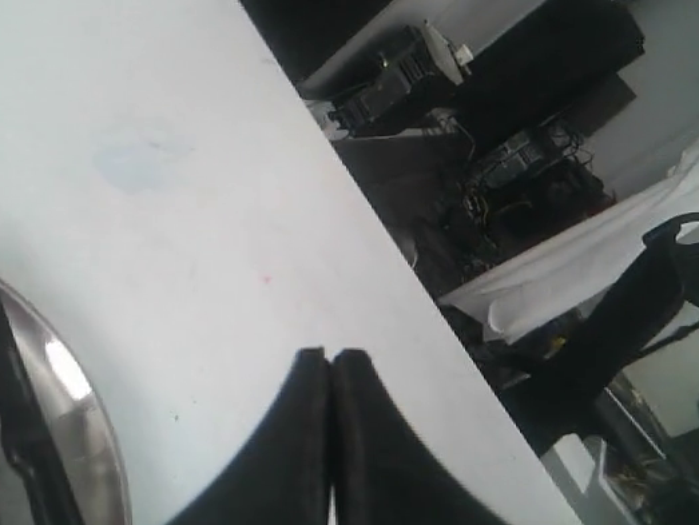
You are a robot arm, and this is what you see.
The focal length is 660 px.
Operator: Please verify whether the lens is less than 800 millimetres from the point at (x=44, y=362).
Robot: yes
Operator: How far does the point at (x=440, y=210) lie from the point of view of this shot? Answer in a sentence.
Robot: The point at (x=440, y=210) is at a depth of 336.1 centimetres.
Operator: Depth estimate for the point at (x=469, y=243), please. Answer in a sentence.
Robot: The point at (x=469, y=243) is at a depth of 340.1 centimetres.
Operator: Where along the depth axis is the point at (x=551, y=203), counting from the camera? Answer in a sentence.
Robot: The camera is separated from the point at (x=551, y=203) by 415.9 centimetres.
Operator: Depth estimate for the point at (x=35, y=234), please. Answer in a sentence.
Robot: The point at (x=35, y=234) lies at roughly 36.5 centimetres from the camera.
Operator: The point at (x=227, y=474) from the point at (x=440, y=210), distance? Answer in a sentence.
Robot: The Euclidean distance from the point at (x=227, y=474) to the point at (x=440, y=210) measures 333.1 centimetres.
